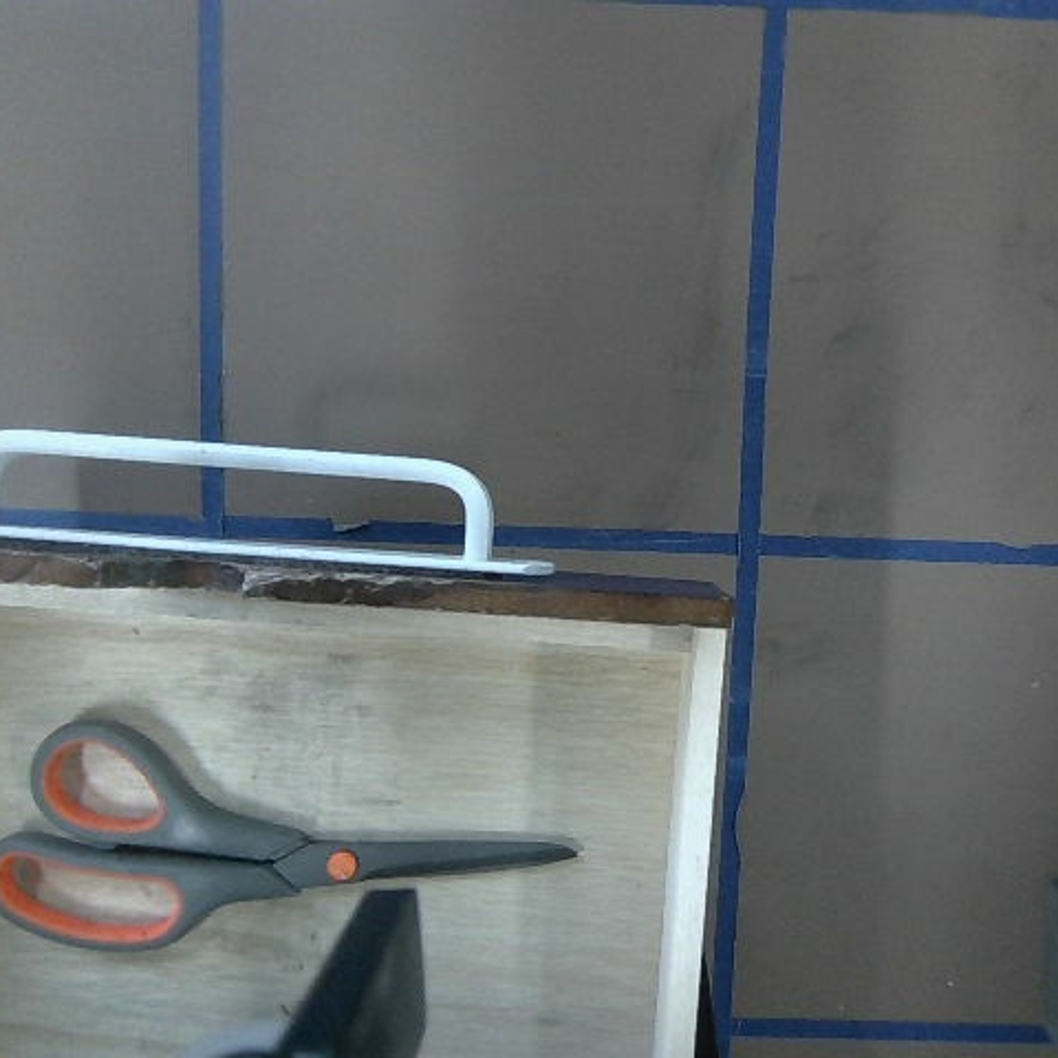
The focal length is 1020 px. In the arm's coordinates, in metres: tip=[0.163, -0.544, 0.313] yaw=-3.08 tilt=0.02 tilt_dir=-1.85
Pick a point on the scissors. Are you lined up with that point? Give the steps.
Scissors: at (170, 858)
Where the gripper would land: (686, 683)
Gap right in the image ≈ -0.177 m
Gap up in the image ≈ -0.066 m
Image right, in the arm's axes = (cos(yaw), sin(yaw)) = (cos(-3.08), sin(-3.08)) = (-0.998, -0.062)
Image up, in the arm's axes = (-sin(yaw), cos(yaw)) = (0.062, -0.998)
Move = gap right * image right + gap up * image up = -0.177 * (-0.998, -0.062) + (-0.066) * (0.062, -0.998) = (0.173, 0.077) m
Goal = tip + move = (0.163, -0.544) + (0.173, 0.077) = (0.336, -0.467) m
Length of the move = sqrt(0.173^2 + 0.077^2) = 0.189 m
Lined up (within 0.02 m)? 0.189 >= 0.02, so no
